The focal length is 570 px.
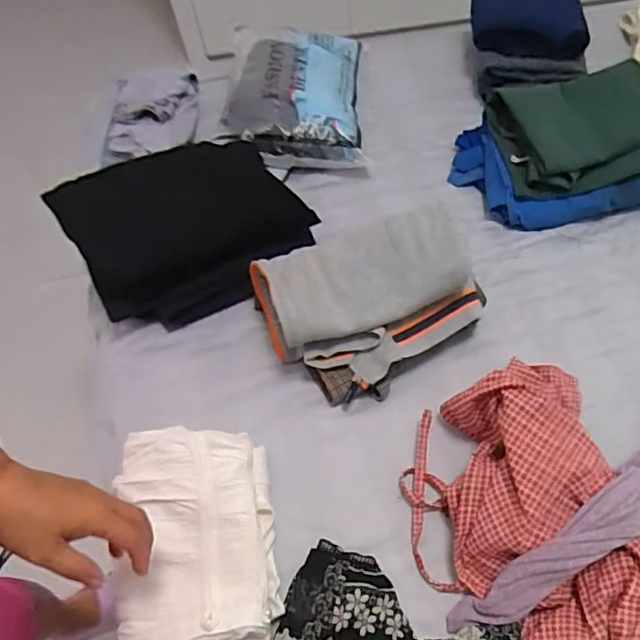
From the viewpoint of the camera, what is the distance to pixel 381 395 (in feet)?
2.46

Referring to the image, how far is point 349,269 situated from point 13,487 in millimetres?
447

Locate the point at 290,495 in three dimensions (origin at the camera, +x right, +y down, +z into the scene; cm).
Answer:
(-3.5, 22.1, 69.4)

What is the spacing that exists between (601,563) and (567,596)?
0.06 m

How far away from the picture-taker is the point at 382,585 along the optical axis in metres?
0.60

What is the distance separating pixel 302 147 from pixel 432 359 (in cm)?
41.4

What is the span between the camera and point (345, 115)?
1.00 metres

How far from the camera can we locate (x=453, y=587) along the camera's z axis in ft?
1.98

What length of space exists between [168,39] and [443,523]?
2162mm

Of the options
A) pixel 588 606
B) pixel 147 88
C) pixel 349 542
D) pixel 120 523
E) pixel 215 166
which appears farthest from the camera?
pixel 147 88

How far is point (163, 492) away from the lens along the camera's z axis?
0.63 metres

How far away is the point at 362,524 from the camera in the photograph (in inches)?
26.15

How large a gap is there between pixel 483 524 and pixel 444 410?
159 mm

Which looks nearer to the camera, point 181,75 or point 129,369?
point 129,369

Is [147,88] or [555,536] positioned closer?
[555,536]

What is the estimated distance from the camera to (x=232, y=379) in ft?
2.59

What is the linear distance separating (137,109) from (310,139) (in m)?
0.30

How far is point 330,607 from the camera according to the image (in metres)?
0.57

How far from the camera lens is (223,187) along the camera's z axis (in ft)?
2.86

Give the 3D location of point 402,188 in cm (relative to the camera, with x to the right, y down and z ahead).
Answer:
(14.3, -21.2, 96.6)

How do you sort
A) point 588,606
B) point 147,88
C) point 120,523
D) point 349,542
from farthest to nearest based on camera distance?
point 147,88, point 349,542, point 588,606, point 120,523

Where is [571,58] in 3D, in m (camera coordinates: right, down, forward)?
(0.446, -0.451, 1.016)

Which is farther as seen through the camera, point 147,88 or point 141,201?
point 147,88
